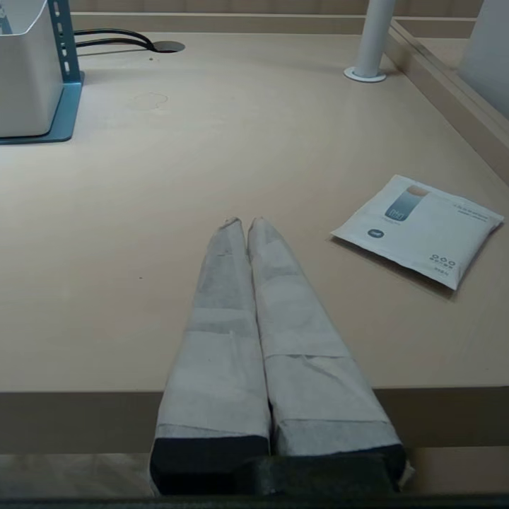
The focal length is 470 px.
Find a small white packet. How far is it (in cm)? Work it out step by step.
Position in the image: (418, 225)
Edge pixels: (366, 202), (477, 252)
Size in pixels = sqrt((477 - 366)**2 + (252 - 202)**2) = 122 px
Actual size ~ 9.6 cm
Distance from the camera = focal length * actual size / size in pixels = 470 * 9.6 / 122 = 37.0 cm
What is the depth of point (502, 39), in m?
0.520
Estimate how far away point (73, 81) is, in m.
0.594
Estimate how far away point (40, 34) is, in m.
0.476
